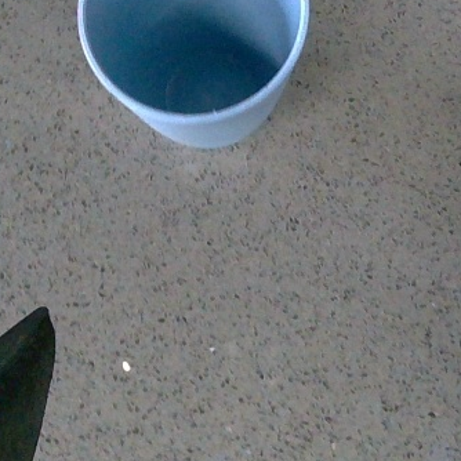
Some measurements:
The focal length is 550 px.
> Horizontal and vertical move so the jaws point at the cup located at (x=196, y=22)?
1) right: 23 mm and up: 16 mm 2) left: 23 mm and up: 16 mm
2
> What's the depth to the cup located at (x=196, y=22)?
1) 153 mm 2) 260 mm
2
